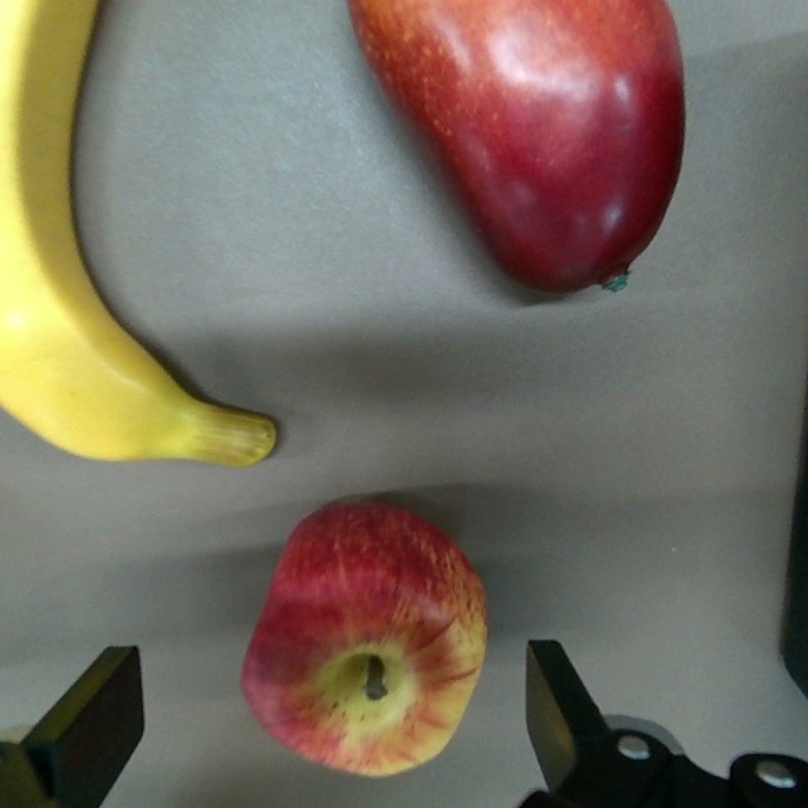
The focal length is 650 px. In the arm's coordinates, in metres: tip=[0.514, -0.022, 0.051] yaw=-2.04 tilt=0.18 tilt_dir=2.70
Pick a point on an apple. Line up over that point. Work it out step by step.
Apple: pixel (367, 643)
Going straight down, the gripper lands at: (338, 654)
Gap right in the picture ≈ 0.008 m
Gap up in the picture ≈ 0.003 m
Picture right, in the arm's axes = (cos(yaw), sin(yaw)) = (cos(-2.04), sin(-2.04)) = (-0.452, -0.892)
Picture up, in the arm's axes = (-sin(yaw), cos(yaw)) = (0.892, -0.452)
Move = gap right · picture right + gap up · picture up = 0.008 · (-0.452, -0.892) + 0.003 · (0.892, -0.452) = (-0.001, -0.008) m
Goal = tip + move = (0.514, -0.022) + (-0.001, -0.008) = (0.513, -0.030) m
Length of the move = √((-0.001)² + (-0.008)²) = 0.008 m
Lined up before the move (within 0.02 m)? 0.008 < 0.02, so yes
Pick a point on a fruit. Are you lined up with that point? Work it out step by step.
Fruit: pixel (547, 101)
Going straight down, the gripper lands at: (338, 654)
Gap right in the picture ≈ 0.049 m
Gap up in the picture ≈ 0.130 m
Picture right, in the arm's axes = (cos(yaw), sin(yaw)) = (cos(-2.04), sin(-2.04)) = (-0.452, -0.892)
Picture up, in the arm's axes = (-sin(yaw), cos(yaw)) = (0.892, -0.452)
Move = gap right · picture right + gap up · picture up = 0.049 · (-0.452, -0.892) + 0.130 · (0.892, -0.452) = (0.094, -0.102) m
Goal = tip + move = (0.514, -0.022) + (0.094, -0.102) = (0.608, -0.124) m
Length of the move = √(0.094² + (-0.102)²) = 0.139 m
Lined up (within 0.02 m)? 0.139 ≥ 0.02, so no
